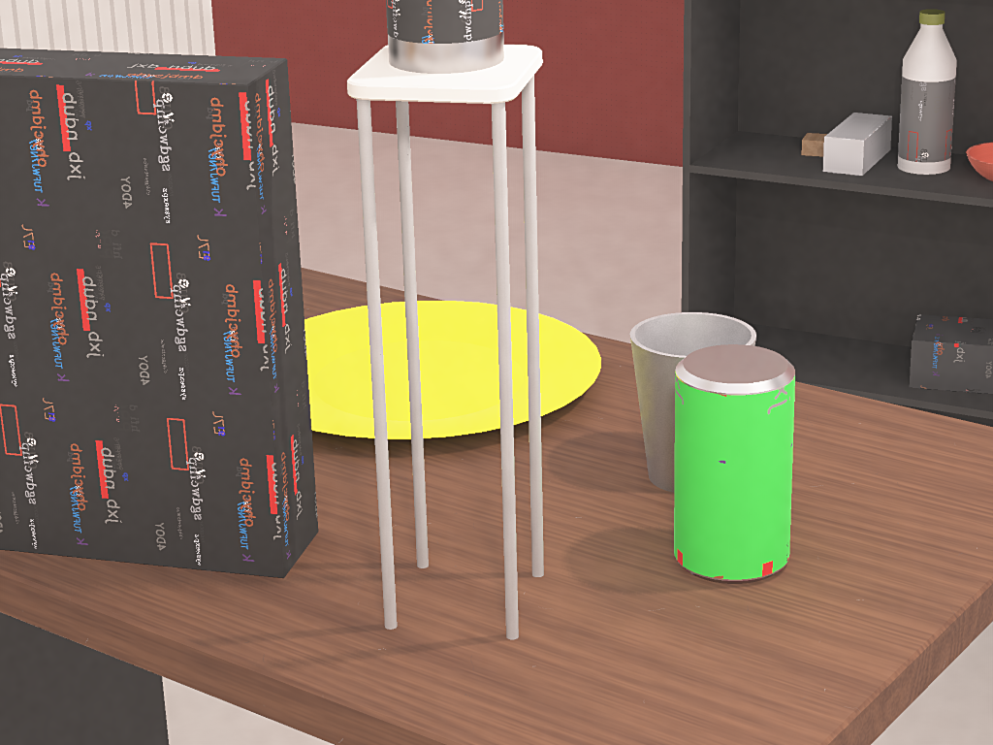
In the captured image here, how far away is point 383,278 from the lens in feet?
12.596

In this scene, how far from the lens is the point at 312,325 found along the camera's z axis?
1.507 metres

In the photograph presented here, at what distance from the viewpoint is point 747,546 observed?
1137 millimetres

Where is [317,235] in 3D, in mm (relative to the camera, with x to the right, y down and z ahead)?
(-358, -275, 4091)

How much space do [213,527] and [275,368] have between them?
0.106 meters

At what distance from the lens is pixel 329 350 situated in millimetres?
1478

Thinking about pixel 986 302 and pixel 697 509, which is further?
pixel 986 302

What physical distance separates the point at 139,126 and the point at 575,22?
3449 mm

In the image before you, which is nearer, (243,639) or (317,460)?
(243,639)

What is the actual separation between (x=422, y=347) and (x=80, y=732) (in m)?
0.640

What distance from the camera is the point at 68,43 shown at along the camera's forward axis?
2.310 metres

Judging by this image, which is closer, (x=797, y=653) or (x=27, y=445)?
(x=797, y=653)

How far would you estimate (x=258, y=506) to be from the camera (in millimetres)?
1156

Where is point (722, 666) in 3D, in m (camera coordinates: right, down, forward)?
(0.118, 0.154, 1.067)

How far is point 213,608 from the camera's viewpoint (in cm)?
114.0

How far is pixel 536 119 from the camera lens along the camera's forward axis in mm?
4584

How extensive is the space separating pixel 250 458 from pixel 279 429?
23 millimetres

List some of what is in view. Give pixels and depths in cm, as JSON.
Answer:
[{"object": "can", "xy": [733, 463], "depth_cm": 111.7}]
